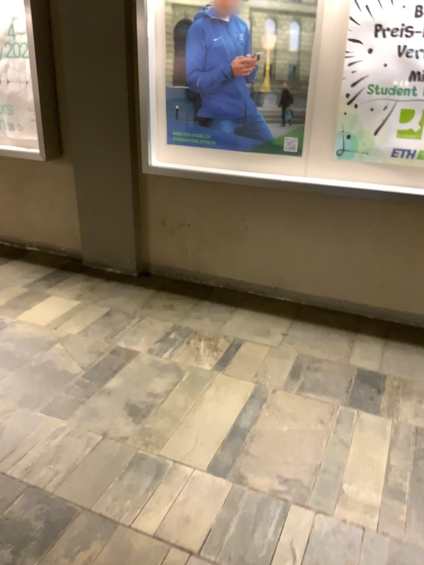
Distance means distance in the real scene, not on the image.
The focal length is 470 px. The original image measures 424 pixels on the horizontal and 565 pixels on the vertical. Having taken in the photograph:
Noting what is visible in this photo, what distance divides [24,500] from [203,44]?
2.33m

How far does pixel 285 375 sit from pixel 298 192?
3.53 feet

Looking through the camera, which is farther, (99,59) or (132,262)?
(132,262)

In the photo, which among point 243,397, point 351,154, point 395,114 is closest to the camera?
point 243,397

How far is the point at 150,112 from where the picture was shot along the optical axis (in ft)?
9.38

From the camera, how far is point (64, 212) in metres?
3.49

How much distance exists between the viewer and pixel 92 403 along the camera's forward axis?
2.03m

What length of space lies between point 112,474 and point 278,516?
1.93 ft

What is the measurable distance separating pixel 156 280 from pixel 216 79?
1.34 metres

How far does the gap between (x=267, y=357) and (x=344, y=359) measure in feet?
1.27

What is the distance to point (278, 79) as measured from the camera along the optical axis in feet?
8.20

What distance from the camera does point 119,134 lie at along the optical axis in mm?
2951

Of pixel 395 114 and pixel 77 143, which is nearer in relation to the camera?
pixel 395 114

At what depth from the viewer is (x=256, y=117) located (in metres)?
2.62

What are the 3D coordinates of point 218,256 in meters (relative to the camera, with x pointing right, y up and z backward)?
(0.05, 0.13, -3.09)

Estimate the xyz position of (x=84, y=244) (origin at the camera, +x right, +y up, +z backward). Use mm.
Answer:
(-914, 225, -3408)

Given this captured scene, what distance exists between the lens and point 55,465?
1706 mm

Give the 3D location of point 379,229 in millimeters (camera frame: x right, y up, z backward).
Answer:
(932, 259, -2621)

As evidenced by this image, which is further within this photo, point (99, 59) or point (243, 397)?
point (99, 59)

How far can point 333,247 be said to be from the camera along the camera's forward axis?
2.77 meters

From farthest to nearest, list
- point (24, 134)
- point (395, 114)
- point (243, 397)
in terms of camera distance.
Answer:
point (24, 134)
point (395, 114)
point (243, 397)

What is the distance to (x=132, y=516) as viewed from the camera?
1.52 meters

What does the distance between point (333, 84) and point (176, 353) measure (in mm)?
1584
